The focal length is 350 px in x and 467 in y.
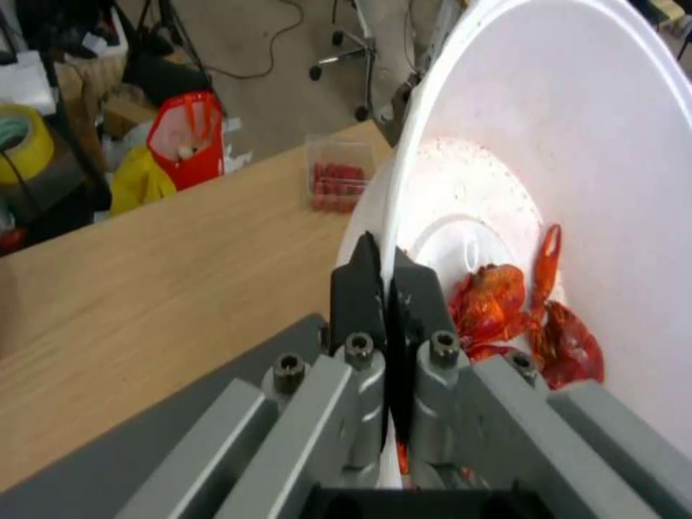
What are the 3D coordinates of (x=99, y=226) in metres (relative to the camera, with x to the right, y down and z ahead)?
(-0.379, -0.043, 0.549)

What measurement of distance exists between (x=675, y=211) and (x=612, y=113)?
0.054 meters

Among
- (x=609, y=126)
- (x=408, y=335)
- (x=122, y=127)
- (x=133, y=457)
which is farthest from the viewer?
(x=122, y=127)

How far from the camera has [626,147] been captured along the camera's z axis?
203 millimetres

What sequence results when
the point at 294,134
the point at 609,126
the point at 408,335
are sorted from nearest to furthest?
1. the point at 408,335
2. the point at 609,126
3. the point at 294,134

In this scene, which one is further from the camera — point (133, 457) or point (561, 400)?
point (133, 457)

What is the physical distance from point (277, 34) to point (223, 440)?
2.514 meters

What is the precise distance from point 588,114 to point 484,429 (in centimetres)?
19.3

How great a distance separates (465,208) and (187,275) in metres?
0.446

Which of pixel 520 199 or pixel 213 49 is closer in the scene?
pixel 520 199

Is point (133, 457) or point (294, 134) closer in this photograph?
point (133, 457)

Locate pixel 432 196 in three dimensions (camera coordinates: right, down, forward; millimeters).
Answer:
(54, -30, 211)

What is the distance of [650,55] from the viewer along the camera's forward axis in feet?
0.589

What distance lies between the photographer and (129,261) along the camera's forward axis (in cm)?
53.1

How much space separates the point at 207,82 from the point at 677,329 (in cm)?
187.0

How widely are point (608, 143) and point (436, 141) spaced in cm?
10.3

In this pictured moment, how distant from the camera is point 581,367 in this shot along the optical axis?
20.3 cm

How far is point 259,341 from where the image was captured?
1.675ft

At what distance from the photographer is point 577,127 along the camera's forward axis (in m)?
0.211

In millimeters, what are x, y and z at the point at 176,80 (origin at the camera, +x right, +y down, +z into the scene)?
(-791, -658, 1681)

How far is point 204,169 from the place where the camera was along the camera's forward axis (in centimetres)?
132.8

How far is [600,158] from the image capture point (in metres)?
0.213

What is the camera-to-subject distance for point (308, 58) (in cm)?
222.8
